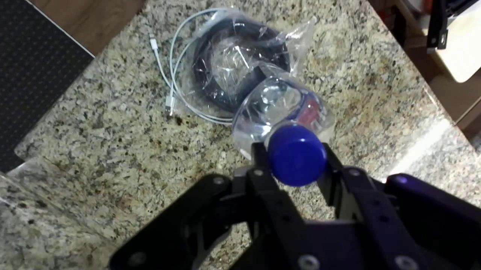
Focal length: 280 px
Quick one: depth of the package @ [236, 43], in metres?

about 0.379m

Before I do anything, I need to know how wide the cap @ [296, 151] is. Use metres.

about 0.030m

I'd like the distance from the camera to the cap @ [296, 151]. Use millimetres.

about 144mm

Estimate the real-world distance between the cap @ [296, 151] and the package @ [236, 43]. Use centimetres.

about 27.4cm

